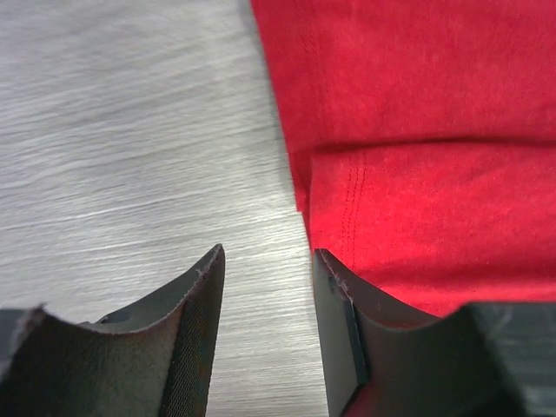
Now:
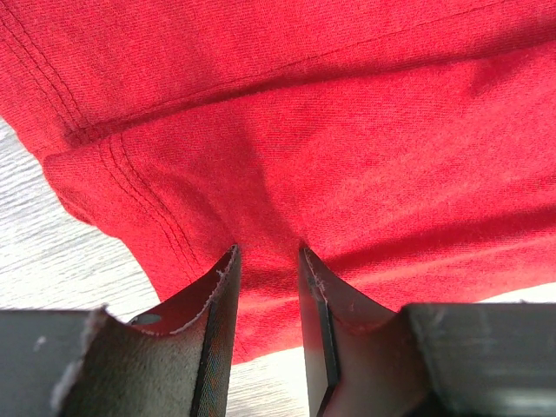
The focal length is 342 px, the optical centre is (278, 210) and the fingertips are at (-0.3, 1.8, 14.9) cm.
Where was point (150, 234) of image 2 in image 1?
[334, 223]
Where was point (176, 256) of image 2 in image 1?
[342, 245]
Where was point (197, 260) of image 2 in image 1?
[354, 251]
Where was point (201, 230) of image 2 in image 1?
[369, 228]
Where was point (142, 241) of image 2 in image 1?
[325, 228]
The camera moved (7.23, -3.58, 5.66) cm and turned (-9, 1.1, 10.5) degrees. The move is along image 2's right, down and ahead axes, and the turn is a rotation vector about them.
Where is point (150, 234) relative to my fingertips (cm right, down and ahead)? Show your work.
Match in image 1: (334, 223)
Lens distortion: small
With the camera's turn undone = (334, 223) rotated by (9, -1.1, -10.5) degrees = (324, 159)
Parallax in x = 324 − 150 = 174 px
Pixels from centre = 324 − 278 = 46 px
Depth = (focal length × move right − pixels from centre × move ahead) / parallax = (342 × 7.23 − 46 × 5.66) / 174 = (2472.66 − 260.36) / 174 = 2212.3 / 174 = 12.7 cm
Right of the camera = (x − centre x) × depth / focal length = (150 − 278) × 12.7 / 342 = -4.8 cm
Down from the camera = (y − centre y) × depth / focal length = (234 − 210) × 12.7 / 342 = 0.9 cm
Offset = (right, down, depth) − fingertips = (-4.8, 0.9, 12.7) − (-0.3, 1.8, 14.9) = (-4.5, -0.9, -2.2) cm
Between the fingers? no
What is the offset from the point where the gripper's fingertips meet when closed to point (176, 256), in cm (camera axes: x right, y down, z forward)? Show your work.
Match in image 1: (342, 245)
Lens distortion: small
With the camera's turn undone = (342, 245) rotated by (9, -1.1, -10.5) degrees = (336, 180)
Parallax in x = 336 − 176 = 160 px
Pixels from centre = 336 − 278 = 58 px
Depth = (focal length × move right − pixels from centre × move ahead) / parallax = (342 × 7.23 − 58 × 5.66) / 160 = (2472.66 − 328.28) / 160 = 2144.38 / 160 = 13.4 cm
Right of the camera = (x − centre x) × depth / focal length = (176 − 278) × 13.4 / 342 = -4.0 cm
Down from the camera = (y − centre y) × depth / focal length = (256 − 210) × 13.4 / 342 = 1.8 cm
Offset = (right, down, depth) − fingertips = (-4.0, 1.8, 13.4) − (-0.3, 1.8, 14.9) = (-3.7, 0.0, -1.5) cm
Between the fingers? maybe
